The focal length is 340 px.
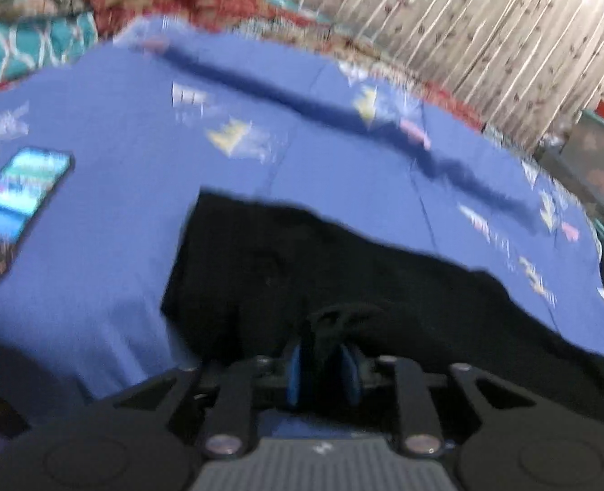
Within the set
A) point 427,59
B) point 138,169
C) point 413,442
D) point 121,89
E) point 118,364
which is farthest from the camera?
point 427,59

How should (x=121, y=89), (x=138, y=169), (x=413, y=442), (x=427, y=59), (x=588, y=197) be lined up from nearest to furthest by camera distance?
1. (x=413, y=442)
2. (x=138, y=169)
3. (x=121, y=89)
4. (x=588, y=197)
5. (x=427, y=59)

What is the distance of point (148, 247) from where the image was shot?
0.249 m

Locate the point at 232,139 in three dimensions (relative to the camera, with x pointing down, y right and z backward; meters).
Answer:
(-0.145, -0.096, -0.441)

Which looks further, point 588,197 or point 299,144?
point 588,197

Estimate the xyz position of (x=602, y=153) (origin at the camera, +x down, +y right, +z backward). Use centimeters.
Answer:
(-42.1, 124.8, -95.4)

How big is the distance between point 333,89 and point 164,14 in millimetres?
491

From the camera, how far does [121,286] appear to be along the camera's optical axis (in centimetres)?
21.2

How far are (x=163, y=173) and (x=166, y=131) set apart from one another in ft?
0.333

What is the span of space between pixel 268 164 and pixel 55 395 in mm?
354

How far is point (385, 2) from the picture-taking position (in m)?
1.093

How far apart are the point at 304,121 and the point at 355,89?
154 mm

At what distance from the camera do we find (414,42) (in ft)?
3.944

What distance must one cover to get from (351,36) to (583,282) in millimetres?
1093

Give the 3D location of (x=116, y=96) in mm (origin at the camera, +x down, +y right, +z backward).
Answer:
(-226, -280, -416)

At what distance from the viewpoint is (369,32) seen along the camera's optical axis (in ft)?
3.925

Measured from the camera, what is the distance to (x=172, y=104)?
1.518ft

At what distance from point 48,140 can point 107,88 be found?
0.188 meters

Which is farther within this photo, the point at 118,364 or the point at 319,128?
the point at 319,128

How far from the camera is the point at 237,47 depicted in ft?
2.096

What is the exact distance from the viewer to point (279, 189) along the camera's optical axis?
1.277 ft

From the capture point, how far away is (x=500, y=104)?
1295 mm

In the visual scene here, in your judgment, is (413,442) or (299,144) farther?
(299,144)
